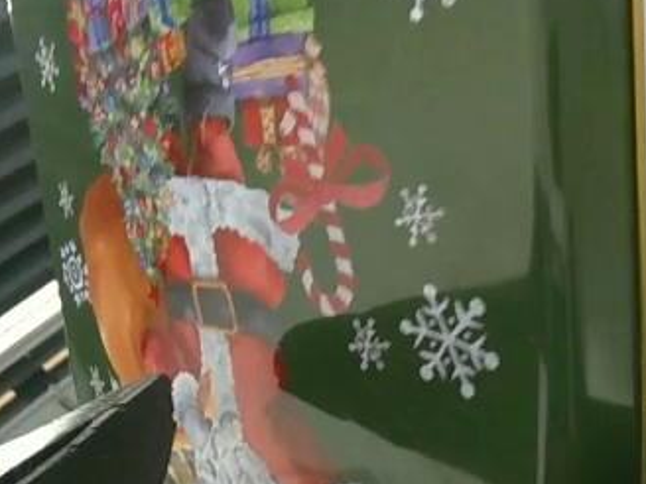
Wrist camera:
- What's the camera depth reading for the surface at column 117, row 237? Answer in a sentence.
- The surface at column 117, row 237 is at a depth of 189 mm.
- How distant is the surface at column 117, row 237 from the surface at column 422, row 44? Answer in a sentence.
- The 3D distance between the surface at column 422, row 44 and the surface at column 117, row 237 comes to 104 mm.
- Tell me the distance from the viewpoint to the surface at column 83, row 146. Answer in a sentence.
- Along the camera's viewing axis, the surface at column 83, row 146 is 196 mm out.
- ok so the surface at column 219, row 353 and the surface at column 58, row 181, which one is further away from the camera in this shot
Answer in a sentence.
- Measured from the camera, the farther of the surface at column 219, row 353 and the surface at column 58, row 181 is the surface at column 58, row 181.
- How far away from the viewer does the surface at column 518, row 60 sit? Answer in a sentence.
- Seen from the camera, the surface at column 518, row 60 lies at a depth of 99 mm.
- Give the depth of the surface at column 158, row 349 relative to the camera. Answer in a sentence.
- The z-distance from the camera to the surface at column 158, row 349 is 179 mm.
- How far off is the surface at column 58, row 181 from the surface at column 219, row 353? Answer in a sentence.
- The surface at column 219, row 353 and the surface at column 58, row 181 are 79 mm apart.
